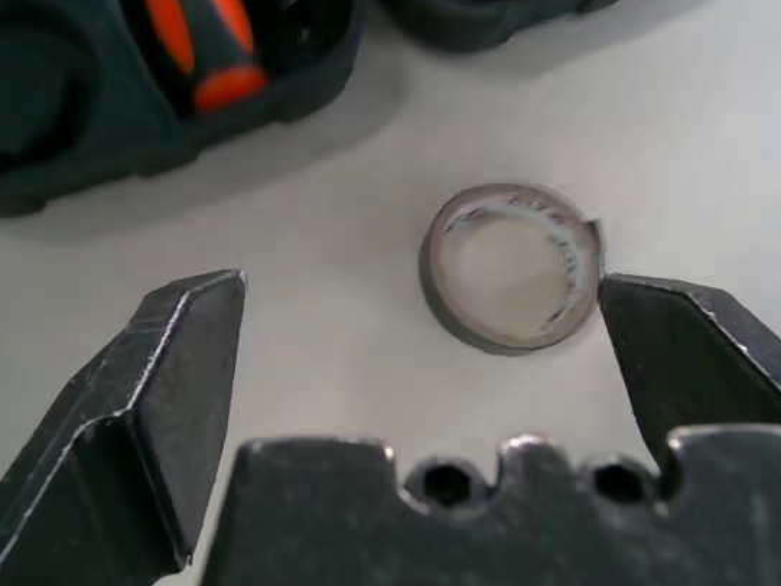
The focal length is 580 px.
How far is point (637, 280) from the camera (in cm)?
9.3
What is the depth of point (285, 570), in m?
0.043
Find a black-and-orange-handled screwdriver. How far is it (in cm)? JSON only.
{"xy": [197, 9], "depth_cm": 16.0}
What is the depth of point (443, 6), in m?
0.168
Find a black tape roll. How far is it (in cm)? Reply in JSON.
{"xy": [575, 235], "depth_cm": 16.7}
